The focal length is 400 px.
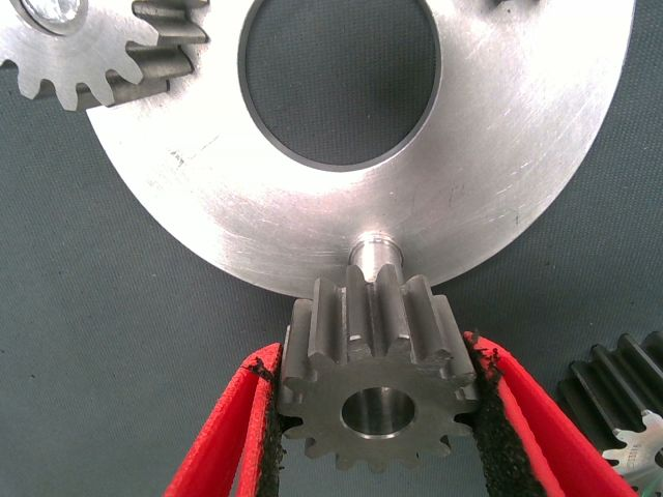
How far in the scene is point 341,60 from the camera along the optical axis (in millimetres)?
104

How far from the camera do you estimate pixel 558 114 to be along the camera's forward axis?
0.328 feet

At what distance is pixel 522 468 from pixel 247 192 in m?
0.09

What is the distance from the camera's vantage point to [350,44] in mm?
102

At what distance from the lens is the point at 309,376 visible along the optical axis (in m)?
0.08

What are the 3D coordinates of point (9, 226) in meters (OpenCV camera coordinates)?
(-0.111, -0.006, 0.133)

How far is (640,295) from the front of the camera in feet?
0.44

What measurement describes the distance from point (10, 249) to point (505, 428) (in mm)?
161

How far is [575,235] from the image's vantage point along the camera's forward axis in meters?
0.12

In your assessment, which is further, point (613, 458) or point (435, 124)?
point (613, 458)

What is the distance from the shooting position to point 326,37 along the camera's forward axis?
0.333ft

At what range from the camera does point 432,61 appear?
0.10 metres

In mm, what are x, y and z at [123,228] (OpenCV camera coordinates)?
(-71, -5, 130)

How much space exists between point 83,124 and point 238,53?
0.176ft

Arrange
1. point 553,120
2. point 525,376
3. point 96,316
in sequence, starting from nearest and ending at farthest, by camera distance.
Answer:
1. point 525,376
2. point 553,120
3. point 96,316

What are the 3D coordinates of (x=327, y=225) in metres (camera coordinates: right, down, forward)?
(-0.003, -0.005, 0.118)

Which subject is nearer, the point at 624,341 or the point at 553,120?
the point at 553,120

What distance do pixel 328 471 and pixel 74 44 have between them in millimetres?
188

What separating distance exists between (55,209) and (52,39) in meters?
0.07

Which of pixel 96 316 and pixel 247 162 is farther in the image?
pixel 96 316

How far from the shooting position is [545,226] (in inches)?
4.85

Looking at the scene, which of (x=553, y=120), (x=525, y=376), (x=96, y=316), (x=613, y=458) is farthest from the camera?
(x=96, y=316)

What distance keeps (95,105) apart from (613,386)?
0.568 feet
